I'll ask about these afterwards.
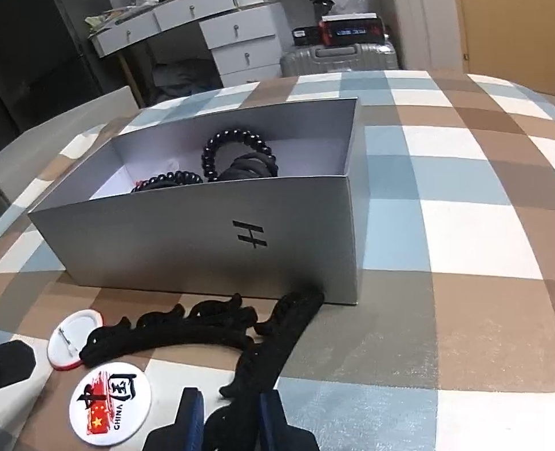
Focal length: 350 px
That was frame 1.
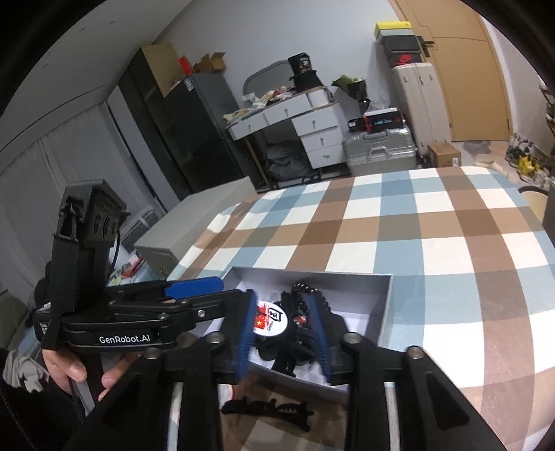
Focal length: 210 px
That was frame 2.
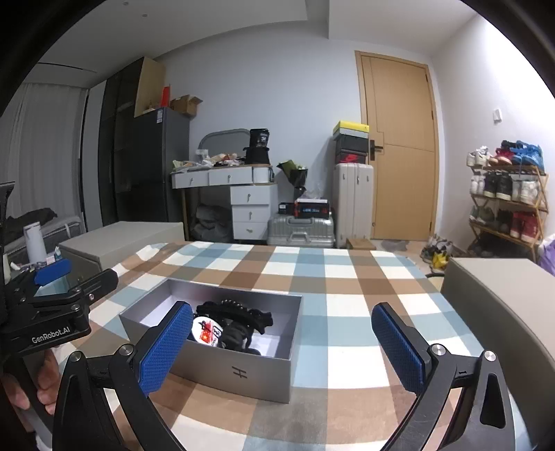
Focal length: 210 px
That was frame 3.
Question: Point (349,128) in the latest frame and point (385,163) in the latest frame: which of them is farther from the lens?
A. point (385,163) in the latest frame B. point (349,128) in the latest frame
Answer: A

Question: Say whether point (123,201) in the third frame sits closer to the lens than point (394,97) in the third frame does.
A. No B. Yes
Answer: A

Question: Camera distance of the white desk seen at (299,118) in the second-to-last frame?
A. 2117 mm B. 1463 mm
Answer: B

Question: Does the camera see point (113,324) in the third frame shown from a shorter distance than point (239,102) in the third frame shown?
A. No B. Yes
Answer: B

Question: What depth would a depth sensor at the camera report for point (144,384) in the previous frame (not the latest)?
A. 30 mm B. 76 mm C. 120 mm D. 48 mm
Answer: D

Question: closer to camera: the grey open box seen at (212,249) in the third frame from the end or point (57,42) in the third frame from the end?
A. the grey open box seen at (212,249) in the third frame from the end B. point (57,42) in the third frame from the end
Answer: A

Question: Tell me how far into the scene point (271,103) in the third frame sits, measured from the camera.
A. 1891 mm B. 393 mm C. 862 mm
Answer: A

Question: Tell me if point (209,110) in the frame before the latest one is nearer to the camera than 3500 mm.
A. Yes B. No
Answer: A

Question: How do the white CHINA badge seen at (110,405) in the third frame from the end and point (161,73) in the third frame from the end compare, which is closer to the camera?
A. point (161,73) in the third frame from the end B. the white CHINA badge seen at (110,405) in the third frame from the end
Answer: B

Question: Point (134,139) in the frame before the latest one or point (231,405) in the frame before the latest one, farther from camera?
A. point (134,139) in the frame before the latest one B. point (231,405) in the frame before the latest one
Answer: A

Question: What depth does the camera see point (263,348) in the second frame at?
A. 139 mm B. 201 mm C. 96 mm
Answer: B

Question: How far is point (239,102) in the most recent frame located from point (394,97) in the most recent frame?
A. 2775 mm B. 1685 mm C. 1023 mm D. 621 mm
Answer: B

